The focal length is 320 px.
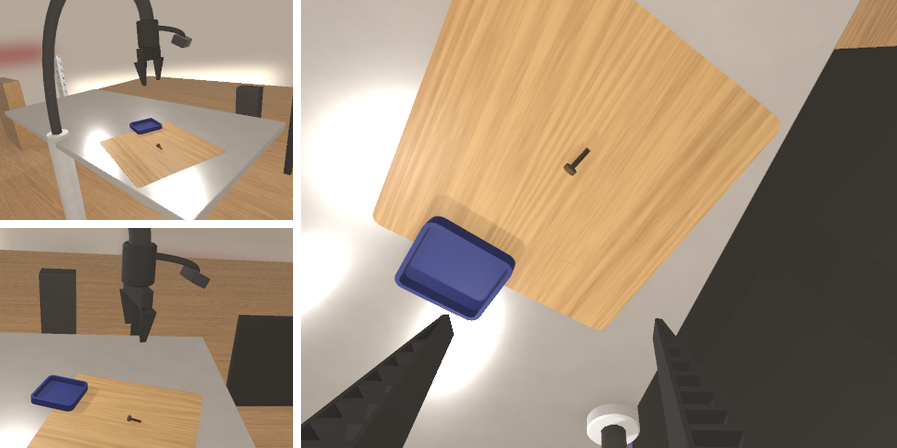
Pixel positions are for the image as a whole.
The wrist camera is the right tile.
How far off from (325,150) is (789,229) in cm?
83.0

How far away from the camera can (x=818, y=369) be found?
1.878ft

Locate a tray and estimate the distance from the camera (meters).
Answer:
(454, 269), 0.410 meters

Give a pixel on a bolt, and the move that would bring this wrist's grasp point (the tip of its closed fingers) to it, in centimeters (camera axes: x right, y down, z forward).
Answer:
[574, 164], offset (-0.6, -10.9, 19.8)

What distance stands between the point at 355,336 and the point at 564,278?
325mm

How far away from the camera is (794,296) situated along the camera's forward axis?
671 millimetres

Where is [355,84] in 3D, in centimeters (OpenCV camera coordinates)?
(-23.9, -13.7, 31.6)

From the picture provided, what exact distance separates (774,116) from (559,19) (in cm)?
23.3

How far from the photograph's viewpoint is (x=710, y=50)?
0.30 m

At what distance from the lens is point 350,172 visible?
1.169 ft

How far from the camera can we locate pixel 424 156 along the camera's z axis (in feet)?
1.14

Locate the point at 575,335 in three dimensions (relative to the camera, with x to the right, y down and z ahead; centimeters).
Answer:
(-3.5, 16.2, 46.8)

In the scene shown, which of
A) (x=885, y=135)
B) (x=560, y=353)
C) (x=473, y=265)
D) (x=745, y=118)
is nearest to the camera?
(x=745, y=118)

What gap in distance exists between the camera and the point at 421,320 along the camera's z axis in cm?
45.4

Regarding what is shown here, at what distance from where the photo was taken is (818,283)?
61.9 cm

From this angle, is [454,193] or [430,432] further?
[430,432]

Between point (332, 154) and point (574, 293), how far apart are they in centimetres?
31.6

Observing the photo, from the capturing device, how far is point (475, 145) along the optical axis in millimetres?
343

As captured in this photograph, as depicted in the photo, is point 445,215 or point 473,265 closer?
point 445,215
